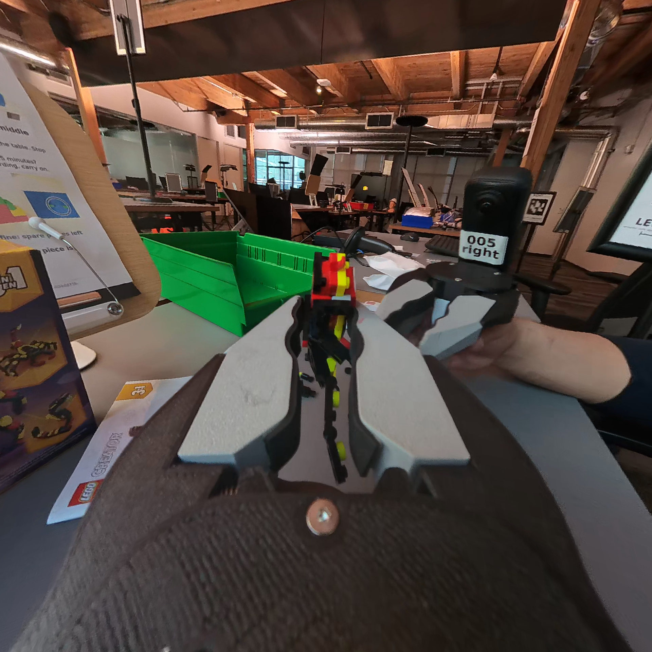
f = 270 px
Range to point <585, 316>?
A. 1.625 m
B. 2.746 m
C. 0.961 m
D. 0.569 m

B.

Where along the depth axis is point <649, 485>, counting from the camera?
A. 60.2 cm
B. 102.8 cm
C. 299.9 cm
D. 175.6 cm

B.

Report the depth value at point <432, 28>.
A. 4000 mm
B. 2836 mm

B.

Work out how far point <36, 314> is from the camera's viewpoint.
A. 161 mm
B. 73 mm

A.

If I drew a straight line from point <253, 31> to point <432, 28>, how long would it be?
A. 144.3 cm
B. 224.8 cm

B.

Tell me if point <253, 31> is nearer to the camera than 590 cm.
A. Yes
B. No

A.

